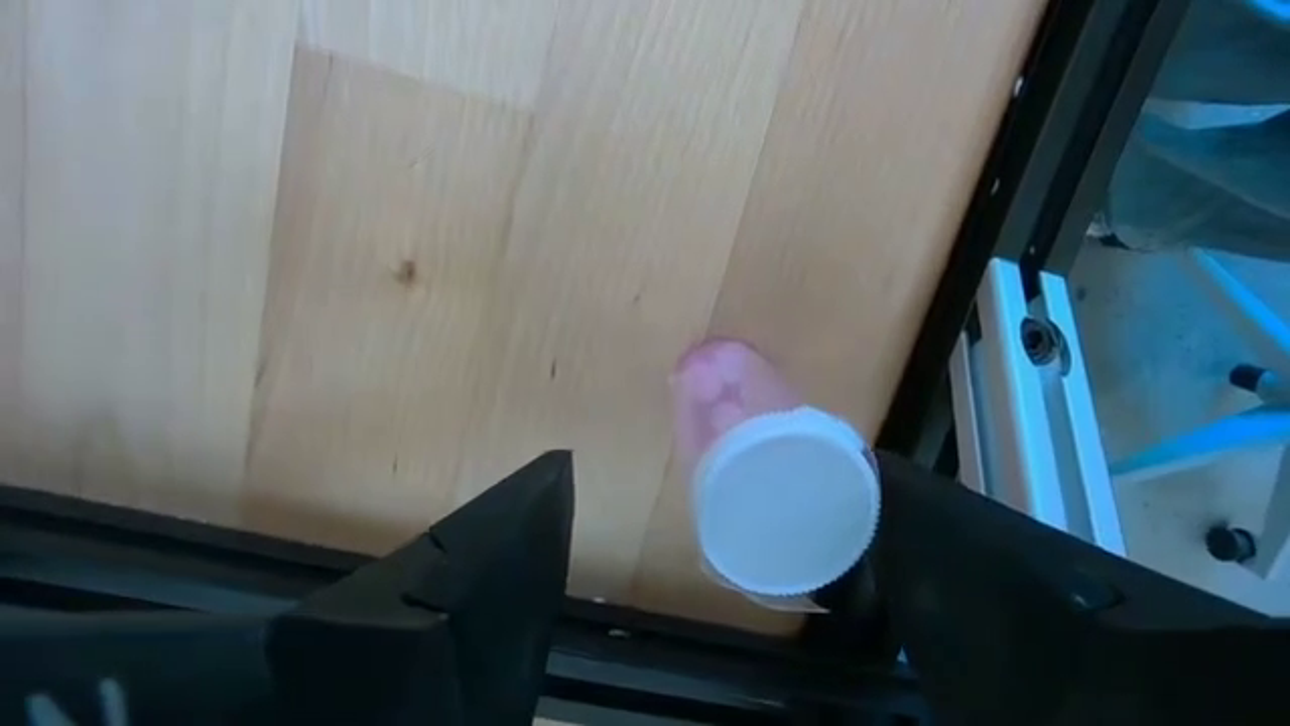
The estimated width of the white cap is 2.6 cm.
